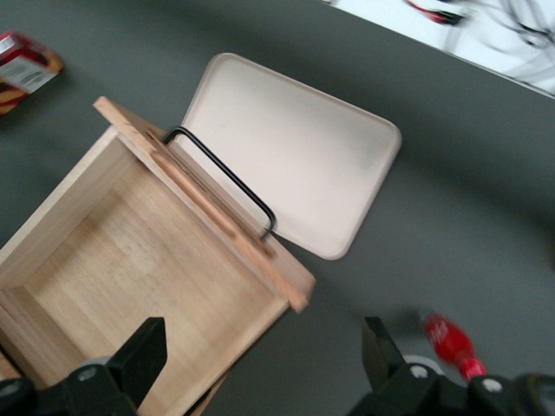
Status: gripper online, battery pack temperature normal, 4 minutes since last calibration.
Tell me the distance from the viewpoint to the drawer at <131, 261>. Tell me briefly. 40.4 cm or so.
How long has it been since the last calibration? 4 minutes
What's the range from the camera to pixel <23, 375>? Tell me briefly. 35.9 cm.
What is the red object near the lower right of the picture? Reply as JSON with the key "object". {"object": "bottle"}
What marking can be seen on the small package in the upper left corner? It has a barcode on a white label.
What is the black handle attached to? The front of the wooden drawer
